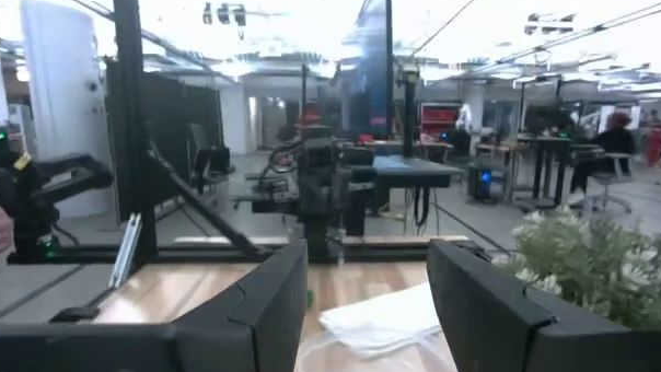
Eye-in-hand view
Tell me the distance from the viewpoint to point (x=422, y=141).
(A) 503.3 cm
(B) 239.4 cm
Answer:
A
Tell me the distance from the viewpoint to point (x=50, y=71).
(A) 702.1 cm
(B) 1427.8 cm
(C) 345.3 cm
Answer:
C
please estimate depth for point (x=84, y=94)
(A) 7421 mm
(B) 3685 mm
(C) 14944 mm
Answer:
B
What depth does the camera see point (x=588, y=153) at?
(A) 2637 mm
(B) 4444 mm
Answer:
B
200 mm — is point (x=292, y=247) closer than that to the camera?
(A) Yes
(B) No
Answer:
A
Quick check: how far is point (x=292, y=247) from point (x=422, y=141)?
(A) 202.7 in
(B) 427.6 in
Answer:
A
